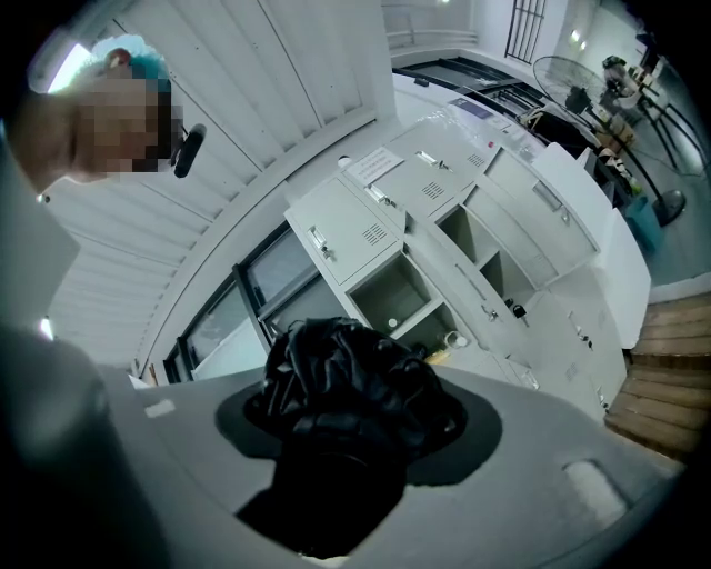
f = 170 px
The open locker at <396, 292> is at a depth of 0.90 m.
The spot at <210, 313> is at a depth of 1.70 m.
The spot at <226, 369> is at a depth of 1.48 m.
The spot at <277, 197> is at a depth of 1.34 m.
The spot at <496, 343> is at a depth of 0.31 m.
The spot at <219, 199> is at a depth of 1.24 m.
